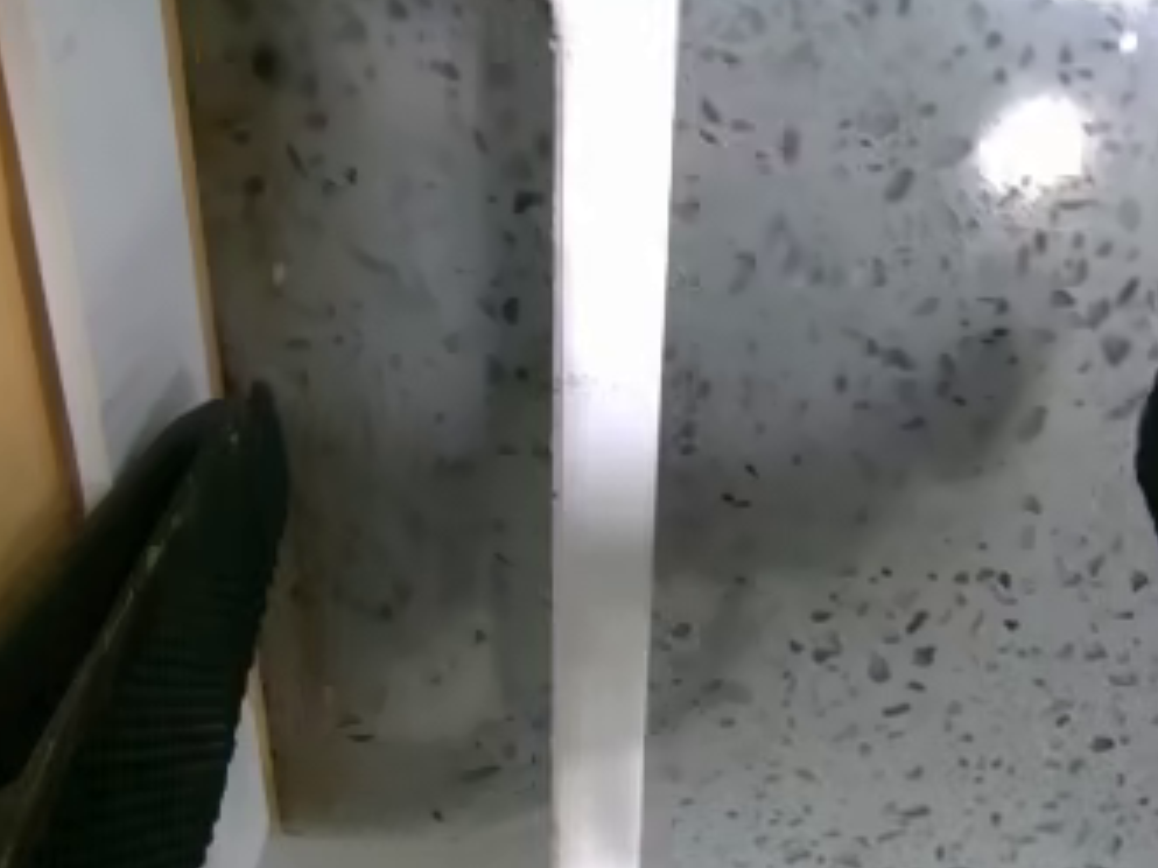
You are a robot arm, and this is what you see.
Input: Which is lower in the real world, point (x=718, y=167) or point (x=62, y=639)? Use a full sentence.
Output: Of point (x=718, y=167) and point (x=62, y=639), point (x=718, y=167) is lower.
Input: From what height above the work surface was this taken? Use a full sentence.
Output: The camera is 14.2 centimeters above the work surface.
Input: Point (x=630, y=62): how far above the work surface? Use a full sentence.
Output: Point (x=630, y=62) is 2.9 centimeters above the work surface.
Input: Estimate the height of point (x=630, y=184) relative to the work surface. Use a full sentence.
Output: Point (x=630, y=184) is 2.8 centimeters above the work surface.
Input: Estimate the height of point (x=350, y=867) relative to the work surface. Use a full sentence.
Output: Measured up from the work surface, point (x=350, y=867) is at 2.3 centimeters.
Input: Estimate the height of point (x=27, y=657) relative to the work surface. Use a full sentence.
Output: Relative to the work surface, the height of point (x=27, y=657) is 7.4 centimeters.
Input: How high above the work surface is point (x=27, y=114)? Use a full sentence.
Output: Measured up from the work surface, point (x=27, y=114) is at 4.1 centimeters.
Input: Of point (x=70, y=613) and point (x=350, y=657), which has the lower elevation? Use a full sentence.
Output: The one that's lower is point (x=350, y=657).
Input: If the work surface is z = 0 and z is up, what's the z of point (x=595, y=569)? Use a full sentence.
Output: Point (x=595, y=569) is 2.8 centimeters above the work surface.
